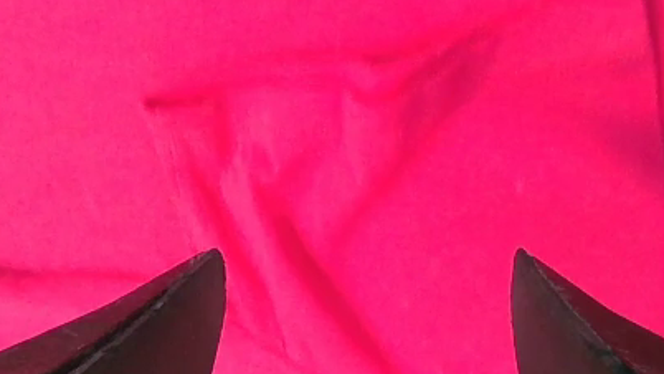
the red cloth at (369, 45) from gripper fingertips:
10.0 cm
